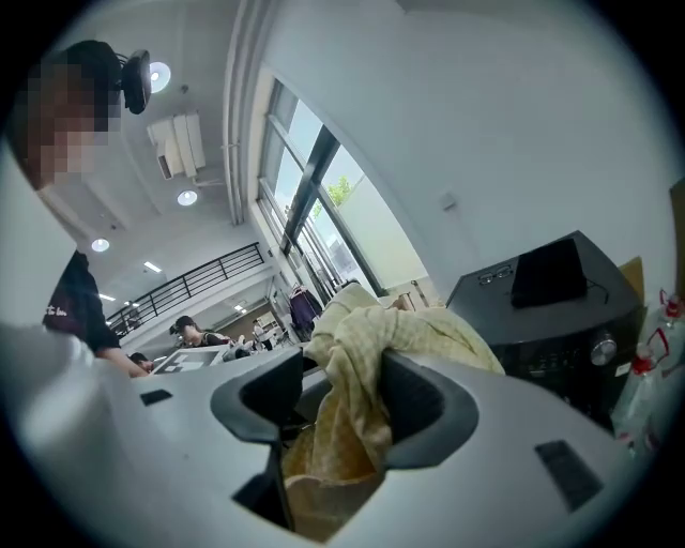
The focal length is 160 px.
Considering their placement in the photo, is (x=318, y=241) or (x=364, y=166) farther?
(x=318, y=241)

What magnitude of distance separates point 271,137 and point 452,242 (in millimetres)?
3552

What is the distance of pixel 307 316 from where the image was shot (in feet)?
11.133

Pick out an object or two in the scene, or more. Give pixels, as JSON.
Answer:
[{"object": "machine", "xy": [541, 306]}, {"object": "cloth", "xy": [360, 352]}]

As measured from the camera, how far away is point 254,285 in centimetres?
476.2

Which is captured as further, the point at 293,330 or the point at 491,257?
the point at 293,330

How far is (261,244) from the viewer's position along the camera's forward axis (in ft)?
15.113

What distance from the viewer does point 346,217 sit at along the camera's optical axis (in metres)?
2.017

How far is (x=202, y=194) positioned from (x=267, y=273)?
9.998ft

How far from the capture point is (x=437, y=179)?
0.813m

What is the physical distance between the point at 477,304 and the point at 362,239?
5.297 ft

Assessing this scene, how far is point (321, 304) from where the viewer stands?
12.134ft

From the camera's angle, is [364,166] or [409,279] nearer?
[364,166]

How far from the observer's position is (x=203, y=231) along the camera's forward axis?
4145 mm

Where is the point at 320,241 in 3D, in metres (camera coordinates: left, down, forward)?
(0.350, -0.498, 2.688)

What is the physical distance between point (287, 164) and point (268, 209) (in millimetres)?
1955

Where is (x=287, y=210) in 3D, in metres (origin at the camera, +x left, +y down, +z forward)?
(1.013, -1.139, 2.857)

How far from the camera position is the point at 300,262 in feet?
12.608
